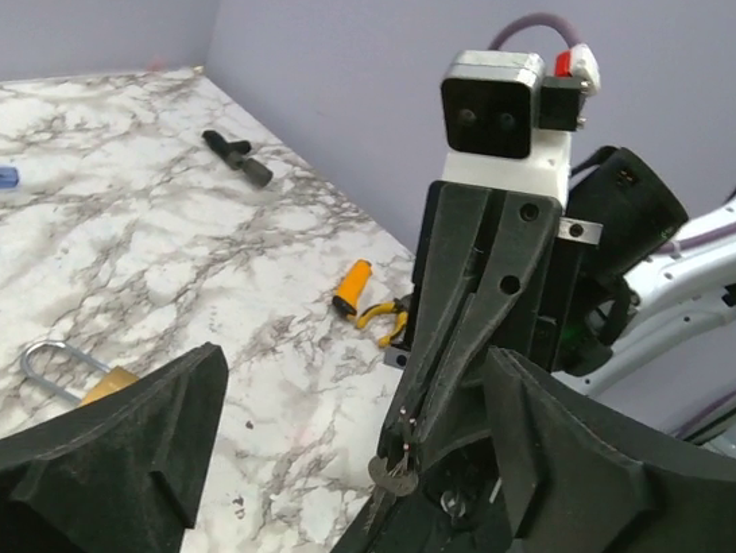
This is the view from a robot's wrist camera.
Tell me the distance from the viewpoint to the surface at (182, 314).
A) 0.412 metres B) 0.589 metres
B) 0.589 metres

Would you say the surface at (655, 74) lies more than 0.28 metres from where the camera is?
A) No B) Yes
B) Yes

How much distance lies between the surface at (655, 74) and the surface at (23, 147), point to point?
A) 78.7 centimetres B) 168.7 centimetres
A) 78.7 centimetres

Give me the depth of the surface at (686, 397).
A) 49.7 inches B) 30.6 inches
B) 30.6 inches

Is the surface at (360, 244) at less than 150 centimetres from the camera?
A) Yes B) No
A) Yes

